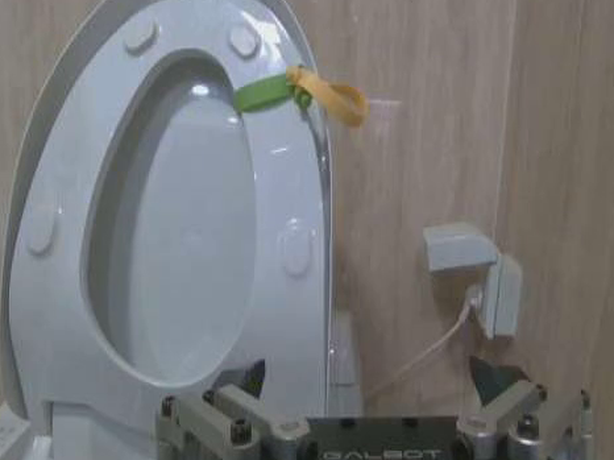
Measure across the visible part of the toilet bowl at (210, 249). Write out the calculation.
True size ≈ 38.2 cm
Edges: (5, 256), (331, 246)
Size in the image = √((331 − 5)² + (256 − 246)²) = 326 px
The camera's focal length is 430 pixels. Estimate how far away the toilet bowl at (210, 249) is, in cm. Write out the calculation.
Depth = focal length × true size / size in the image = 430 × 38.2 / 326 = 50.4 cm
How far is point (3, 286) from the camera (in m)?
0.488
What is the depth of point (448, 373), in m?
0.854
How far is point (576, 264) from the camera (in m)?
0.523
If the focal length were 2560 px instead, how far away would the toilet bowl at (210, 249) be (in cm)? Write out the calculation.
Depth = focal length × true size / size in the image = 2560 × 38.2 / 326 = 300.0 cm
